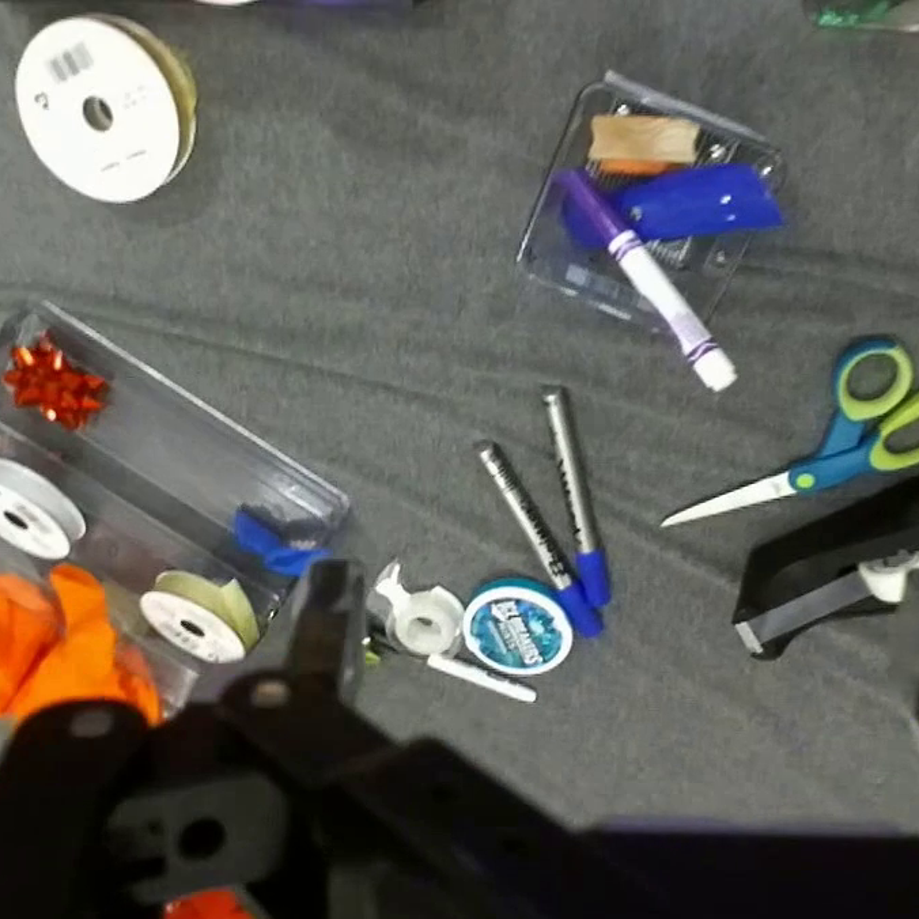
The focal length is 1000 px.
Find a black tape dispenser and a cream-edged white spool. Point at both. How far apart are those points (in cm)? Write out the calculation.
Black tape dispenser: pixel (824, 573), depth: about 57.7 cm
Cream-edged white spool: pixel (21, 505), depth: about 73.7 cm
Offset across the image: about 53.5 cm
Depth offset = 73.7 - 57.7 = 16.0 cm
Total distance = sqrt(offset across the image^2 + depth offset^2) = sqrt(53.5^2 + 16.0^2) = 55.8 cm
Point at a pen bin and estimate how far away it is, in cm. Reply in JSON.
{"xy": [570, 267], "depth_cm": 58.2}
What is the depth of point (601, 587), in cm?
68.2
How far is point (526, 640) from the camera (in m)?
0.723
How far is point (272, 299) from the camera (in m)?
0.636
